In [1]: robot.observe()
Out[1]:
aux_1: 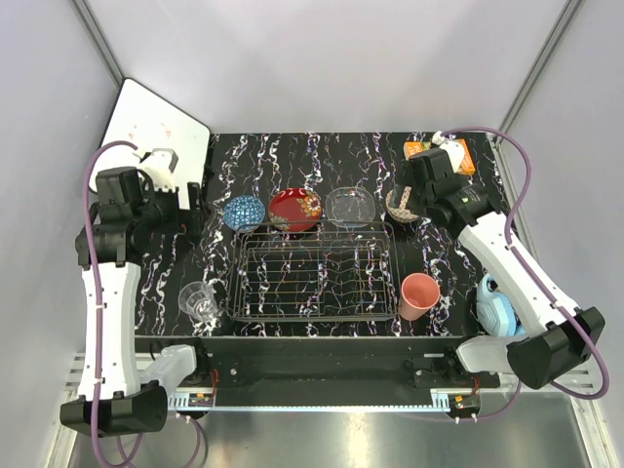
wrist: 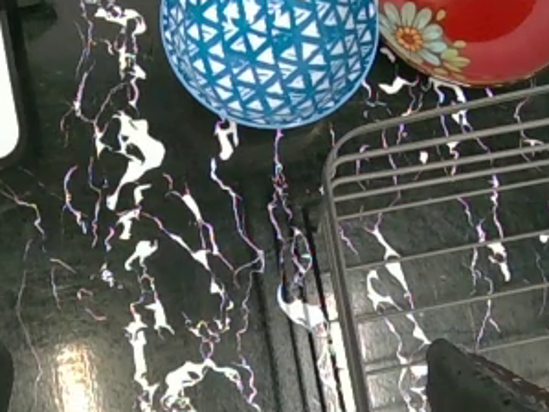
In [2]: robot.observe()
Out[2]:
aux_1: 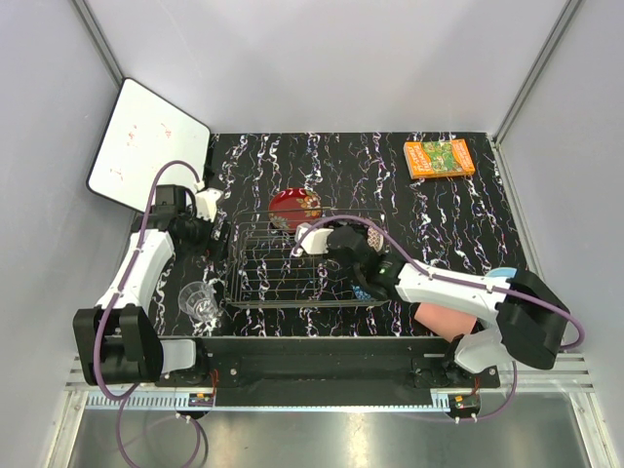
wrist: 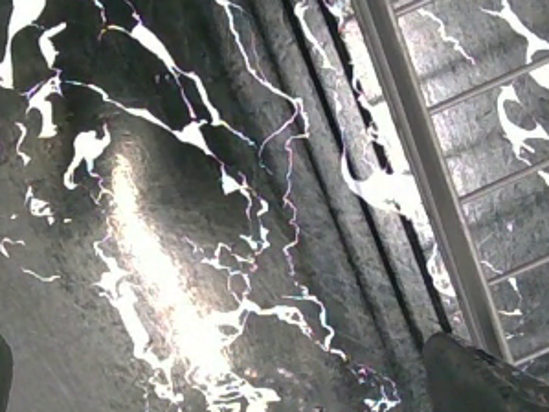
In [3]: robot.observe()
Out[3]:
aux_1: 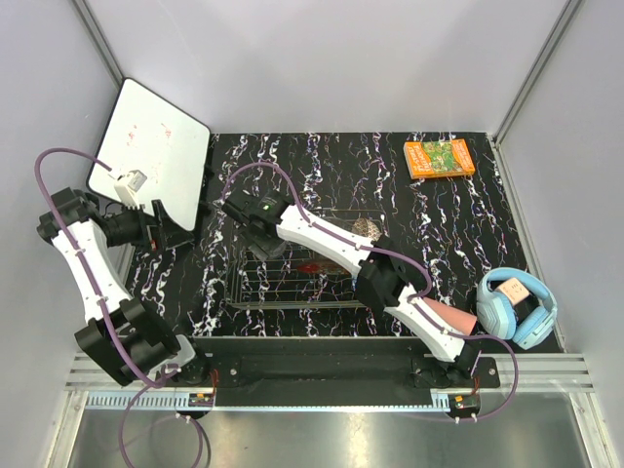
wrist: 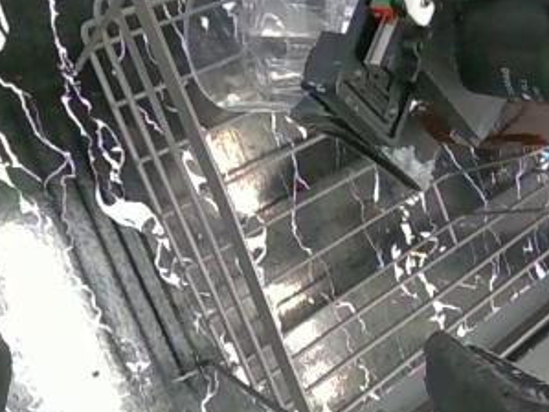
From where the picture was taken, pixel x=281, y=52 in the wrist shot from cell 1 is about 17.0 in away.
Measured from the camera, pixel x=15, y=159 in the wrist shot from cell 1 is 15.3 in away.
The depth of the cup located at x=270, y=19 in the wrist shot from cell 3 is 12.2 in.
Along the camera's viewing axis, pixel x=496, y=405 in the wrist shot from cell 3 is 4.5 in out.
